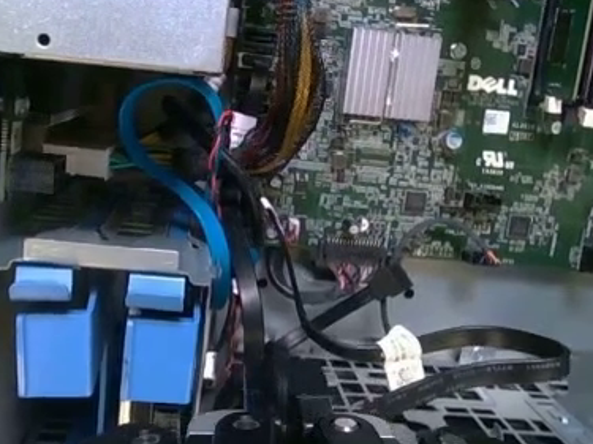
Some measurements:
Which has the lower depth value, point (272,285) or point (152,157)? point (152,157)
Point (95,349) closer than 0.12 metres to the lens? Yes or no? no
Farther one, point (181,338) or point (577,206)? point (577,206)
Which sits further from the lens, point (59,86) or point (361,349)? point (361,349)
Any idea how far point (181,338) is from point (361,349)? 0.174 metres
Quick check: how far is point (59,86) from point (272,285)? 0.167 metres
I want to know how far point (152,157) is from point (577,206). 0.229 metres
